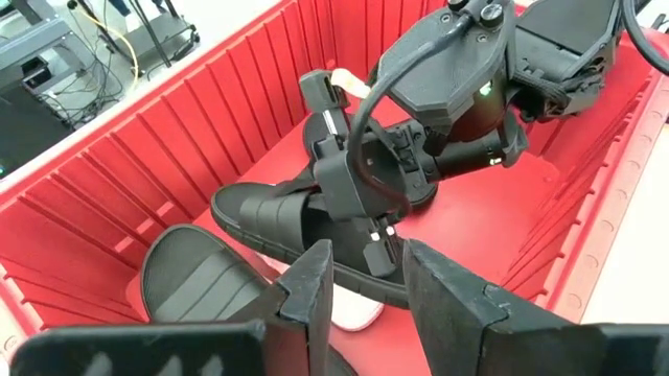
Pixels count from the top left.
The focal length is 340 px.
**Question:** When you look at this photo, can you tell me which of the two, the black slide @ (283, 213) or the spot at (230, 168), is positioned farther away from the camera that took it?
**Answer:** the spot at (230, 168)

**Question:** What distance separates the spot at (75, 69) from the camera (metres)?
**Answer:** 2.199 m

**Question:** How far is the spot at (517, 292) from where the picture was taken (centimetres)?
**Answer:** 28.7 cm

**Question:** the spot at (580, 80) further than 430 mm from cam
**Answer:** no

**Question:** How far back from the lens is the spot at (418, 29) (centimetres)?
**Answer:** 18.9 cm

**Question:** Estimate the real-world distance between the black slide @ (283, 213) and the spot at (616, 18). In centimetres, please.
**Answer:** 27.3 cm

